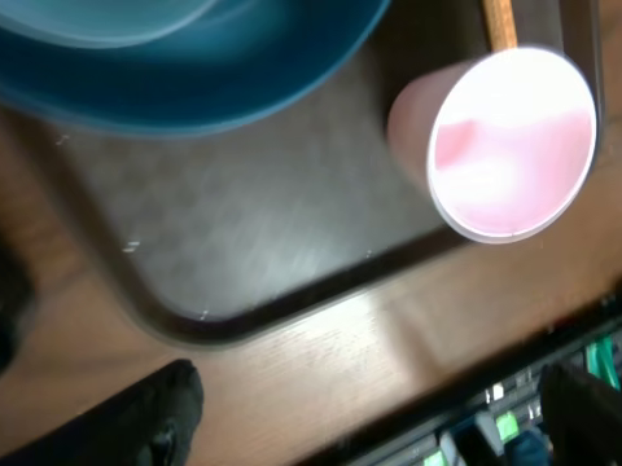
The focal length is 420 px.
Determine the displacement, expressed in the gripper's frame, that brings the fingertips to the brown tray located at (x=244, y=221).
6.9 cm to the left, 2.5 cm down and 14.1 cm forward
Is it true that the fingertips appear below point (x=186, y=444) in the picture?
no
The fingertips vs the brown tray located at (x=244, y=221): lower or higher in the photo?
lower
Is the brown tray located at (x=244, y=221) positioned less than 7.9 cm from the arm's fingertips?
no
